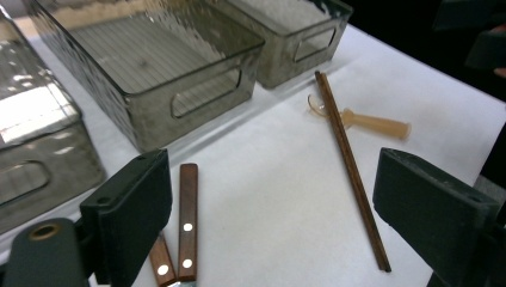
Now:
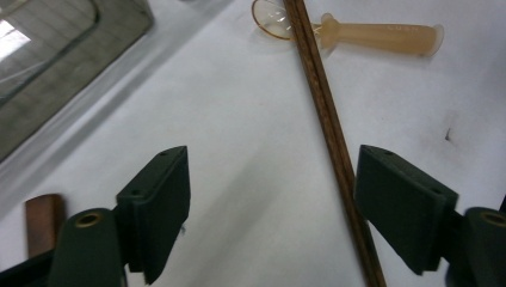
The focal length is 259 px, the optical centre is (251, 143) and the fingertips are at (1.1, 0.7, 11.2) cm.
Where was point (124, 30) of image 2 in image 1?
[240, 96]
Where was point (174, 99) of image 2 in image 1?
[260, 134]
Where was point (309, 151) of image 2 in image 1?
[337, 172]
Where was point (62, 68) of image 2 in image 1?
[203, 110]
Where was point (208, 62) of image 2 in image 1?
[279, 120]
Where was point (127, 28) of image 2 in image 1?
[239, 97]
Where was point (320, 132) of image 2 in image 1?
[343, 164]
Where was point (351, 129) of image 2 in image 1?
[361, 167]
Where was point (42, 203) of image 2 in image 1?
[190, 166]
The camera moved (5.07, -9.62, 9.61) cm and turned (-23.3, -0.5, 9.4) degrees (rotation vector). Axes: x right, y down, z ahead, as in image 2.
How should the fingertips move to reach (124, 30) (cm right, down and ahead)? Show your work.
Match in image 1: (240, 96)
Lens distortion: small
Without the rotation = (240, 96) rotated by (23.3, 0.5, -9.4) degrees = (222, -25)
Shift in x = 222 − 124 = 98 px
Pixels from centre = 222 − 251 = -29 px
Depth = (focal length × move right − pixels from centre × move ahead) ÷ shift = (259 × 5.07 − (-29) × 9.61) ÷ 98 = (1313.13 − (-278.69)) ÷ 98 = 1591.82 ÷ 98 = 16.2 cm
Right of the camera = (x − centre x) × depth ÷ focal length = (124 − 251) × 16.2 ÷ 259 = -7.9 cm
Down from the camera = (y − centre y) × depth ÷ focal length = (30 − 143) × 16.2 ÷ 259 = -7.1 cm
From the fingertips = (right, down, depth) − fingertips = (-7.9, -7.1, 16.2) − (1.1, 0.7, 11.2) = (-9.0, -7.8, 5.0) cm
Between the fingers? no
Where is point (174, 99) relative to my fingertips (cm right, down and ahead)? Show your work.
Match in image 1: (260, 134)
Lens distortion: small
Without the rotation = (260, 134) rotated by (23.3, 0.5, -9.4) degrees = (252, 19)
Shift in y = 19 − 99 = -80 px
Pixels from centre = 19 − 143 = -124 px
Depth = (focal length × move down − pixels from centre × move ahead) ÷ shift = (259 × (-9.62) − (-124) × 9.61) ÷ (-80) = (-2491.58 − (-1191.64)) ÷ (-80) = -1299.94 ÷ (-80) = 16.2 cm
Right of the camera = (x − centre x) × depth ÷ focal length = (174 − 251) × 16.2 ÷ 259 = -4.8 cm
Down from the camera = (y − centre y) × depth ÷ focal length = (99 − 143) × 16.2 ÷ 259 = -2.8 cm
From the fingertips = (right, down, depth) − fingertips = (-4.8, -2.8, 16.2) − (1.1, 0.7, 11.2) = (-5.9, -3.5, 5.0) cm
Between the fingers? no
